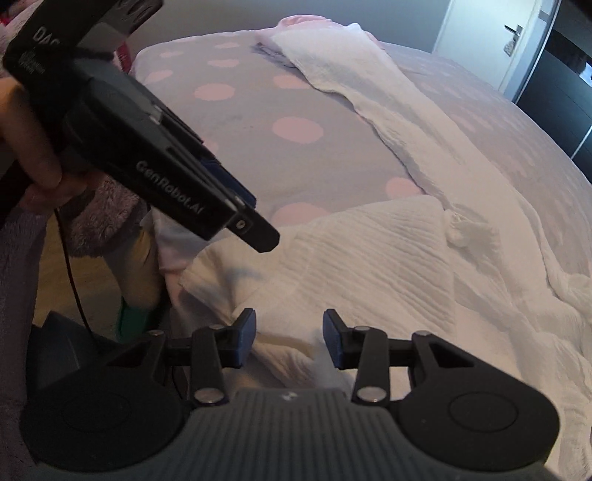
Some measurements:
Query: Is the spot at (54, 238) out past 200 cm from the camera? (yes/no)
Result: no
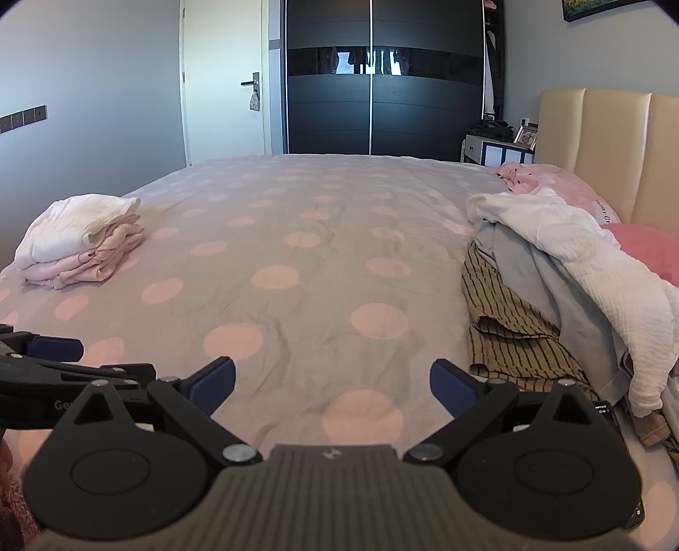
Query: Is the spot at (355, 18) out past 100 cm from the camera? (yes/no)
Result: yes
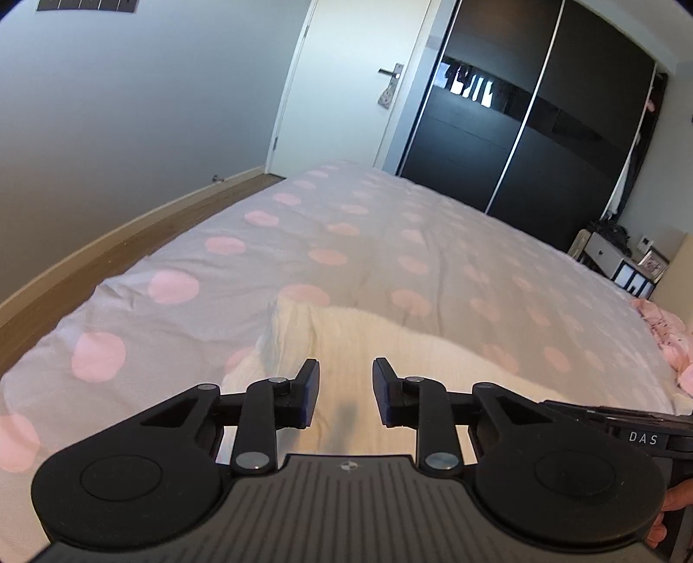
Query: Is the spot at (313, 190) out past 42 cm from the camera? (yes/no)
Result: yes
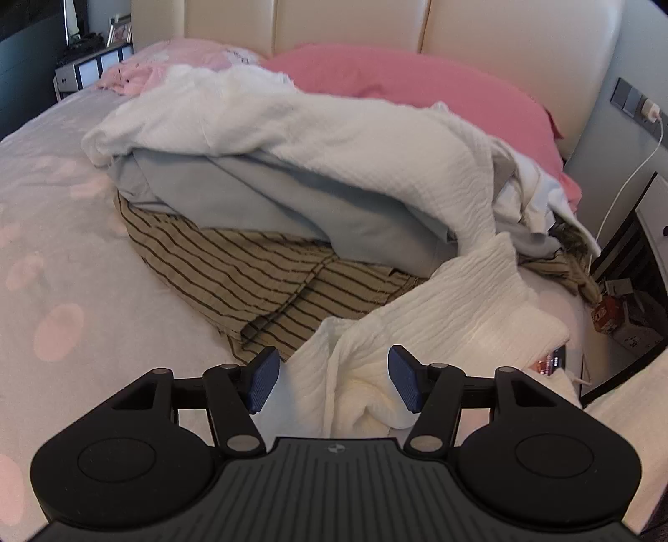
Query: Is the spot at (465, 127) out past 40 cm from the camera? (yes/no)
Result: no
